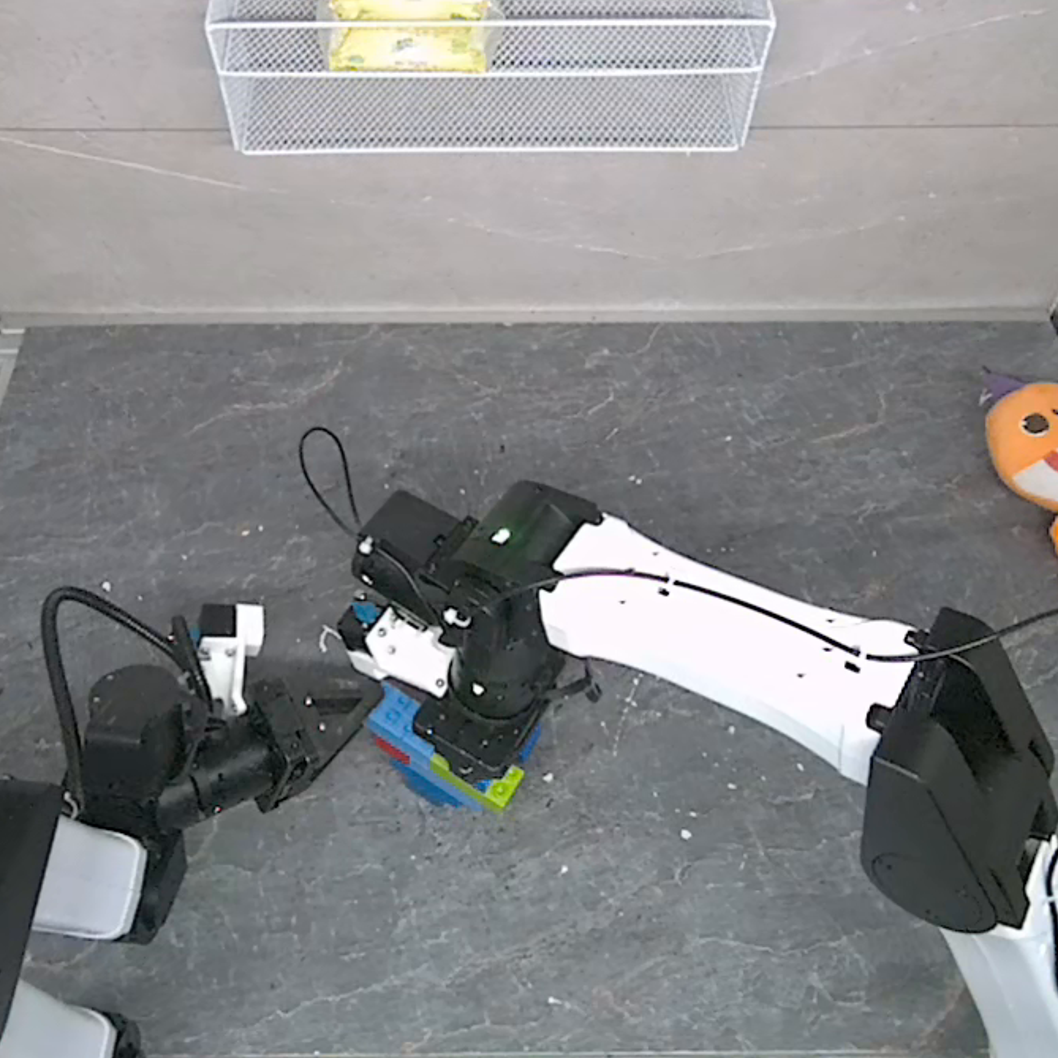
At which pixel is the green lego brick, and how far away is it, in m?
(497, 793), 0.833 m
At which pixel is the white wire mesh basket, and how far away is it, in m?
(313, 48), 0.907 m
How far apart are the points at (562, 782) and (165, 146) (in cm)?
68.5
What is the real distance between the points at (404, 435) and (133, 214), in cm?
35.6
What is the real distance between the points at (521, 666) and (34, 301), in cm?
80.4
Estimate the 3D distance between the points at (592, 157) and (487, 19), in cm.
23.4
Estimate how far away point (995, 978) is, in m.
0.587
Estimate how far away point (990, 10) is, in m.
0.999
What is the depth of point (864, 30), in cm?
101.2
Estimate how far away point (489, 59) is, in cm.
89.6
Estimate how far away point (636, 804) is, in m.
0.901
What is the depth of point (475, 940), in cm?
83.6
